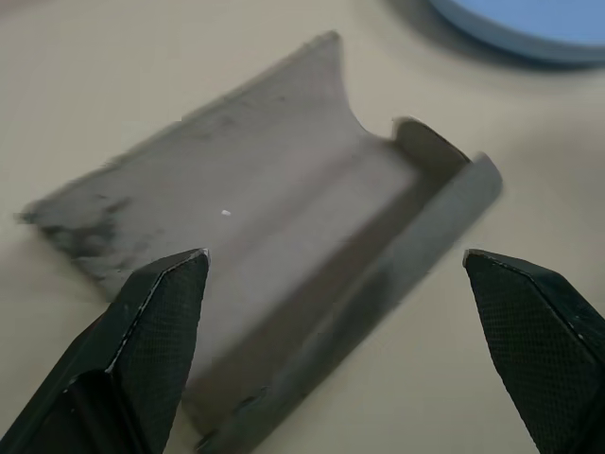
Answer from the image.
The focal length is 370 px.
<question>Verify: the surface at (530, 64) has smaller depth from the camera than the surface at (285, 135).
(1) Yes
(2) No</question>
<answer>(2) No</answer>
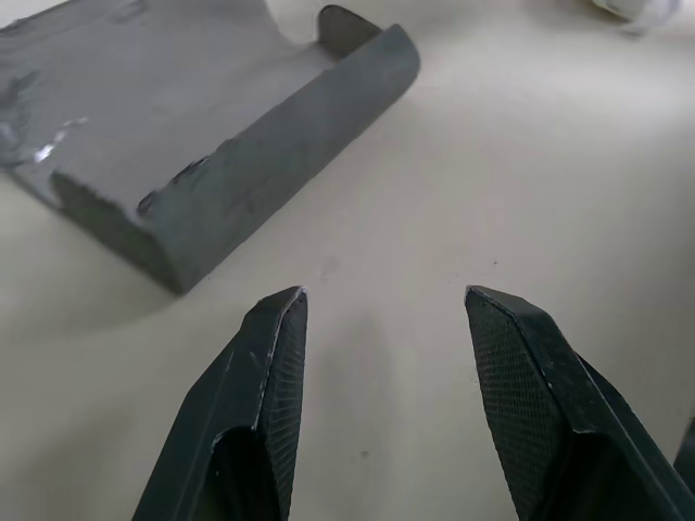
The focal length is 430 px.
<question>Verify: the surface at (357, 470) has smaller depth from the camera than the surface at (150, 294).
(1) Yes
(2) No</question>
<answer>(1) Yes</answer>
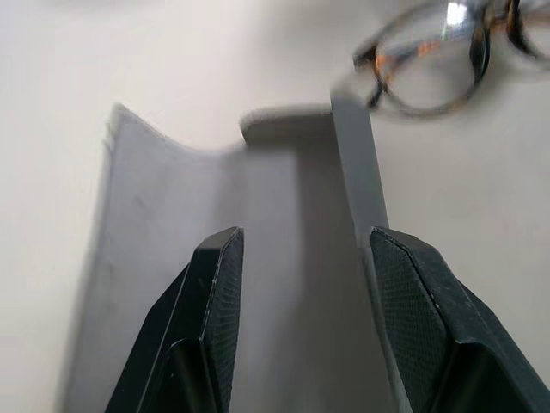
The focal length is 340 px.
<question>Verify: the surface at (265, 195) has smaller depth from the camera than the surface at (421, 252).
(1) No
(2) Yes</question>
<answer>(1) No</answer>
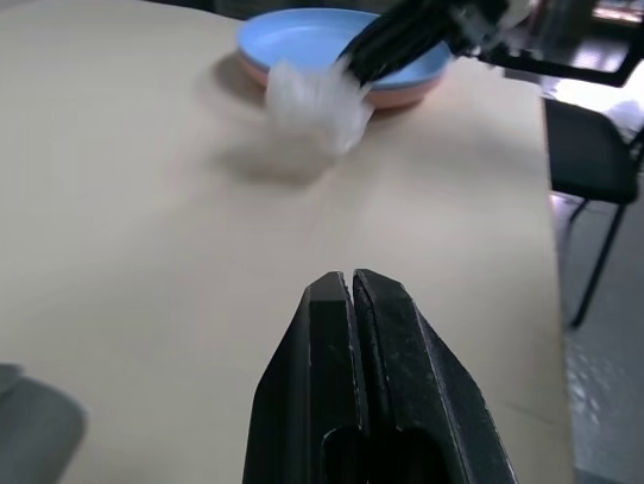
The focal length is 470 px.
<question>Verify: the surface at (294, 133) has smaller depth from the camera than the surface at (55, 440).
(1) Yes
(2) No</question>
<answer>(2) No</answer>
